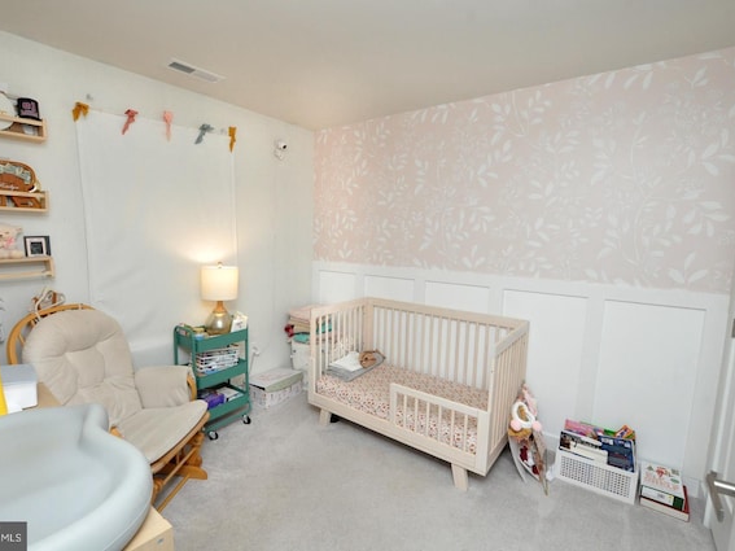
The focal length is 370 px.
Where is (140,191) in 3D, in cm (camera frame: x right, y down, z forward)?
(-148, -55, 237)

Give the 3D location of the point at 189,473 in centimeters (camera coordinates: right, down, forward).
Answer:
(-102, 114, 210)

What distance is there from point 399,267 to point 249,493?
1.91 meters

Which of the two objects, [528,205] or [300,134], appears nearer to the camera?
[528,205]

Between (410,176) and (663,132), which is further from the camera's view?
(410,176)

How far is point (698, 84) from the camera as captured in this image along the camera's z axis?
2.02m

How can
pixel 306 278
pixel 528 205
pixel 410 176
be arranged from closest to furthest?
pixel 528 205 < pixel 410 176 < pixel 306 278

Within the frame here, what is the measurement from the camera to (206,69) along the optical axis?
221 cm

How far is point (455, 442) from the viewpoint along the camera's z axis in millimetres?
2156

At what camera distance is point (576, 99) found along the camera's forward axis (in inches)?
91.1

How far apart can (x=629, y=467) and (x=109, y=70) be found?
3747mm

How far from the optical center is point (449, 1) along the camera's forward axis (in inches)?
61.9

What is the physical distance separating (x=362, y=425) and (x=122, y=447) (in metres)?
2.09

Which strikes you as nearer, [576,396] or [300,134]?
[576,396]

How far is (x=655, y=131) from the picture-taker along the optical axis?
7.00 ft

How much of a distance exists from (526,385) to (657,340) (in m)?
0.79

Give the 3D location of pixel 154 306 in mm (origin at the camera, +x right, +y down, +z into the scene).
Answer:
(-1466, 213, 2505)

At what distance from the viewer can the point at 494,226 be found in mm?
2653

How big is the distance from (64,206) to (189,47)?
3.75ft

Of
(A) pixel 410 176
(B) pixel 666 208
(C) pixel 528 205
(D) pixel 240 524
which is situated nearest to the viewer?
(D) pixel 240 524

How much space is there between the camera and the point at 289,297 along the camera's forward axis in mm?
3503

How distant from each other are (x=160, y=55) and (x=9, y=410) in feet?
6.15

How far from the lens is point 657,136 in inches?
83.8
